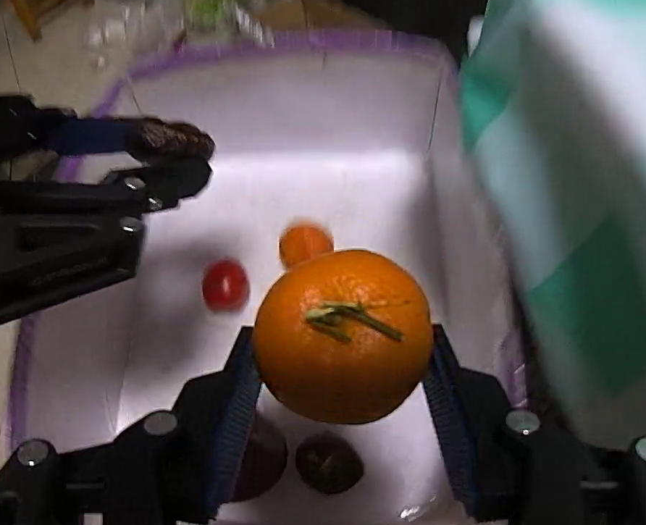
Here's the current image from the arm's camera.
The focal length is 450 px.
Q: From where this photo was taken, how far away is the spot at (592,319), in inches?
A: The spot at (592,319) sits about 5.5 inches away.
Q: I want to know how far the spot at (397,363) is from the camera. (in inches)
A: The depth is 3.9 inches.
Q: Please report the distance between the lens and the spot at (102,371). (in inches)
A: It's 10.9 inches away.
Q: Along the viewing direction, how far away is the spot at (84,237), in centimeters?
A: Maybe 11.5 centimeters.
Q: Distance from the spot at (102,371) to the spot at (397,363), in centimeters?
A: Around 25.3 centimeters, point to point.
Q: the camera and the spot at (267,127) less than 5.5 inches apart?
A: no
